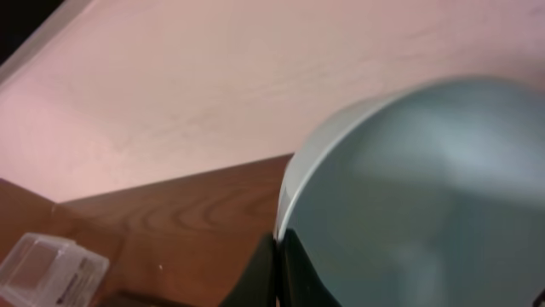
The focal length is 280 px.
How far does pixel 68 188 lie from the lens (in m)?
0.893

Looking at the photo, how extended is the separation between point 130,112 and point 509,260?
0.544 metres

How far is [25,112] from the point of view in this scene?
0.579 meters

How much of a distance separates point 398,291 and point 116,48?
445mm

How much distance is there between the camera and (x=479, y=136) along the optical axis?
123 millimetres

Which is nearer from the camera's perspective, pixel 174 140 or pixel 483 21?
pixel 483 21

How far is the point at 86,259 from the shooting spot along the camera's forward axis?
22.91 inches

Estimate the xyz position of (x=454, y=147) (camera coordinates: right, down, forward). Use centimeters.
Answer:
(8.7, -0.2, 13.0)

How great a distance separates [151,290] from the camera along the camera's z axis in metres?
0.510

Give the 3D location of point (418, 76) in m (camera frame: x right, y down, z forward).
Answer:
(0.182, -0.093, 0.337)

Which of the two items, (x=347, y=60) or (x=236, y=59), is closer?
(x=347, y=60)

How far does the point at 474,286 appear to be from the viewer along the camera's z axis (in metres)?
0.130

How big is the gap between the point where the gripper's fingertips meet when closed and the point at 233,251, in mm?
393

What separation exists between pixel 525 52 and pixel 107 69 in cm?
54.8

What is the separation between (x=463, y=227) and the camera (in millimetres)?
136

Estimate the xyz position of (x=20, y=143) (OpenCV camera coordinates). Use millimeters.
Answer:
(-641, -22, 702)

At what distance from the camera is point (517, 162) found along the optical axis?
0.120m

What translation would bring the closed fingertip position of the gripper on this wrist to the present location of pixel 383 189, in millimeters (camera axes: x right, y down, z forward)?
(57, -16, 42)

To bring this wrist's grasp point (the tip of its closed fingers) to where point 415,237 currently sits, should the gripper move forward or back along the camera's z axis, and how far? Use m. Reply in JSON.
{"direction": "forward", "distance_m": 0.047}

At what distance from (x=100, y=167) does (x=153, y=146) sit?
0.818ft

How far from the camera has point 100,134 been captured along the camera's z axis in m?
0.589

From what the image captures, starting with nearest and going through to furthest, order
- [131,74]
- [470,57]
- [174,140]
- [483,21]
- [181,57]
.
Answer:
[483,21]
[470,57]
[181,57]
[131,74]
[174,140]

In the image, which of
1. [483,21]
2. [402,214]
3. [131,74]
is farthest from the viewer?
[131,74]

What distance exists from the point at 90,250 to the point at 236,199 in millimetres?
474

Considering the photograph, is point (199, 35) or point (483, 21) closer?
point (483, 21)

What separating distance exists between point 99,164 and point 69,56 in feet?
1.170

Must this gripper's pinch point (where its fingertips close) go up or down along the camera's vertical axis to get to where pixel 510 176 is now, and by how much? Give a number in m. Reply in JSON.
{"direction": "up", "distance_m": 0.024}
